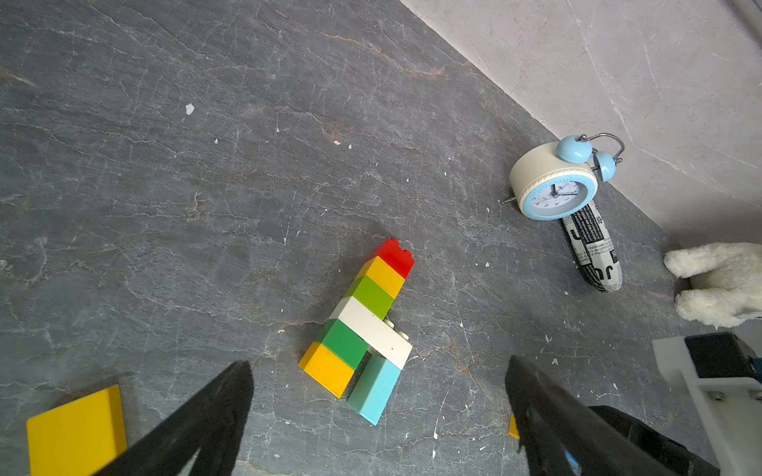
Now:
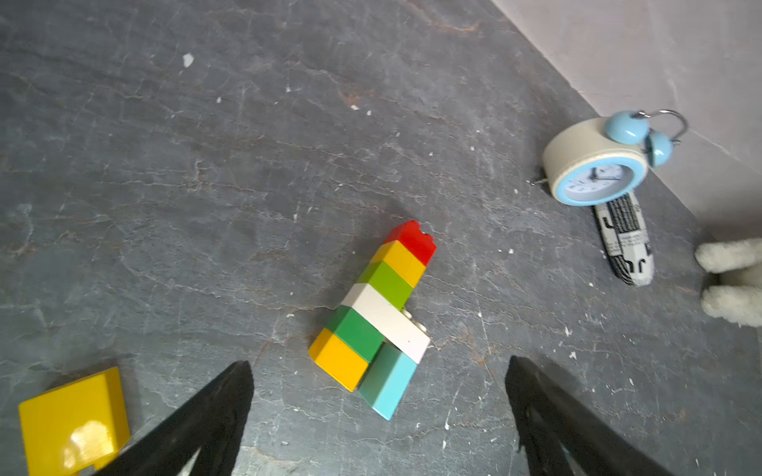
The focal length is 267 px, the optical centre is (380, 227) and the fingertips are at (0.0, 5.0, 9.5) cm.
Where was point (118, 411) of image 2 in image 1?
[118, 427]
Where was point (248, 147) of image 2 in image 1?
[242, 180]
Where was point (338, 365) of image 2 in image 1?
[326, 372]
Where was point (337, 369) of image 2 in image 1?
[325, 376]
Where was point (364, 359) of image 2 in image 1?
[350, 367]
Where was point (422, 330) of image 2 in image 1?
[405, 338]
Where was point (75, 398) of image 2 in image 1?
[79, 413]
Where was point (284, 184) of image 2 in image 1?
[275, 211]
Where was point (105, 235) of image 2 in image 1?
[111, 262]
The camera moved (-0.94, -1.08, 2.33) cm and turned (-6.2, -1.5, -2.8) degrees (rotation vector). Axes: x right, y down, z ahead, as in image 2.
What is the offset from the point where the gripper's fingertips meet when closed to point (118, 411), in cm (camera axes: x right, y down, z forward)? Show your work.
In image 1: (118, 427)
Lens distortion: small
With the camera's turn undone = (118, 427) rotated by (6.2, 1.5, 2.8) degrees = (140, 370)
Disparity in y = 370 - 411 = -41 px
Pixels from centre = 370 - 227 = 143 px
Depth = (focal length * move down - pixels from centre * move ahead) / disparity = (267 * (-1.08) - 143 * 2.33) / (-41) = (-288.36 - 333.19) / (-41) = -621.55 / (-41) = 15.2 cm
Right of the camera: about -15.0 cm
Down from the camera: about 9.9 cm
Offset = (right, down, depth) - fingertips = (-15.0, 9.9, 15.2) - (0.0, 5.0, 9.5) = (-15.0, 4.9, 5.7) cm
Is that point where the fingertips would close? no
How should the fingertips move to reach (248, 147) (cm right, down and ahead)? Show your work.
In image 1: (242, 180)
Lens distortion: small
With the camera's turn undone = (242, 180) rotated by (6.2, 1.5, 2.8) degrees = (250, 144)
Disparity in y = 144 - 147 = -3 px, too small to triangulate
Depth: about 20.5 cm
Right of the camera: about -10.1 cm
Down from the camera: about -5.8 cm
Offset = (right, down, depth) - fingertips = (-10.1, -5.8, 20.5) - (0.0, 5.0, 9.5) = (-10.1, -10.8, 11.0) cm
Is that point where the fingertips would close? no
